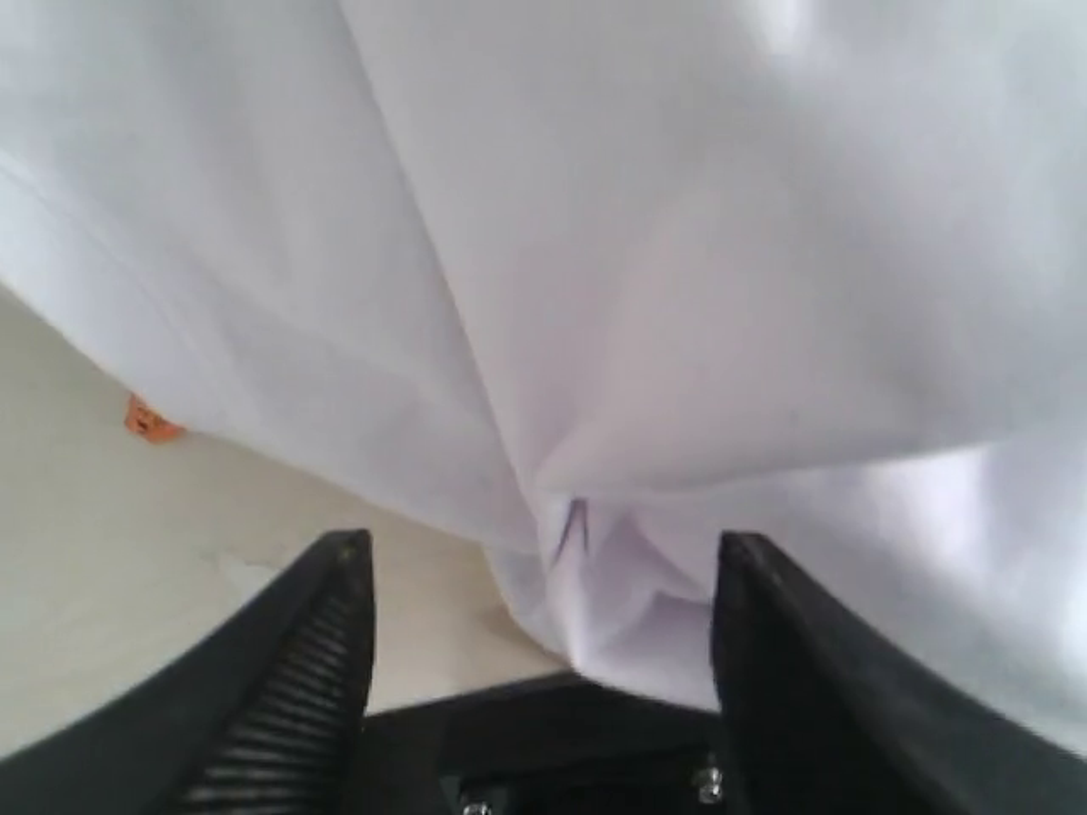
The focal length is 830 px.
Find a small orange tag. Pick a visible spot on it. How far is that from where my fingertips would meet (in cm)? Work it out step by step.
Where the fingertips would meet: pixel (552, 592), depth: about 12.0 cm
Small orange tag: pixel (152, 421), depth: about 24.6 cm
Ahead = object depth - fingertip depth = 24.6 - 12.0 = 12.6 cm
Right of the fingertips: about -11.5 cm
Down from the fingertips: about -1.7 cm
Distance = sqrt(ahead^2 + right^2 + down^2) = sqrt(12.6^2 + (-11.5)^2 + (-1.7)^2) = 17.1 cm
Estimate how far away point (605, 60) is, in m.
0.189
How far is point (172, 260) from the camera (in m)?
0.223
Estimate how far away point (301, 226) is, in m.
0.215
